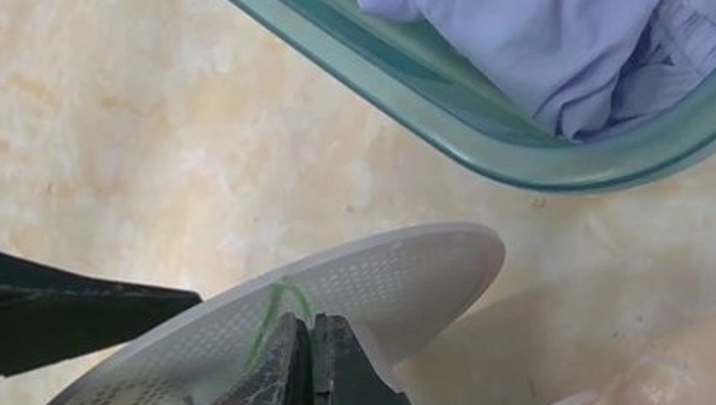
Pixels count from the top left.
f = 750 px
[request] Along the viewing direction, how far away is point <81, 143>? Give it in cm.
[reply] 52 cm.
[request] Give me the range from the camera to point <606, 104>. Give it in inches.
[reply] 12 in.
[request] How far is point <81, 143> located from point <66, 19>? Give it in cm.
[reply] 10 cm.
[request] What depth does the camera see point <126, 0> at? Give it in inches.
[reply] 20 in.
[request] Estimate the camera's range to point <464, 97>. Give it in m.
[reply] 0.32 m.
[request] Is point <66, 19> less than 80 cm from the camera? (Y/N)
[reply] Y.
